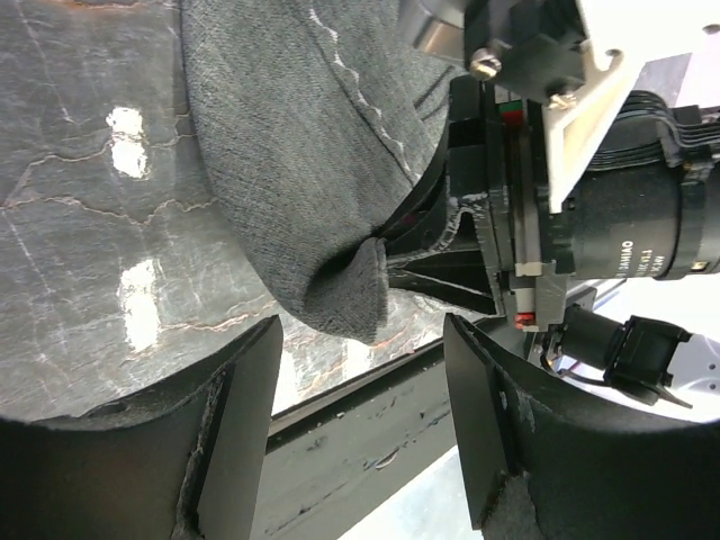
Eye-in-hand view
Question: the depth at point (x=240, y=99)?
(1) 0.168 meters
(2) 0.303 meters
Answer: 1

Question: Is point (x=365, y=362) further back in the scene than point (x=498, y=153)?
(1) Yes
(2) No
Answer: 1

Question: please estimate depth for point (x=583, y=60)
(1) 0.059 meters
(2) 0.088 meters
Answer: 2

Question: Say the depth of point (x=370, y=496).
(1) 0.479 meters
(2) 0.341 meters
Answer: 2

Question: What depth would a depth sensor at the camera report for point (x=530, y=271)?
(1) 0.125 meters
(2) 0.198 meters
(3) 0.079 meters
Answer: 1

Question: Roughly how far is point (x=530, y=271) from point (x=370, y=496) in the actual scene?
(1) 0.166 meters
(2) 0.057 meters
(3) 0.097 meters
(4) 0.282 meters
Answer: 4

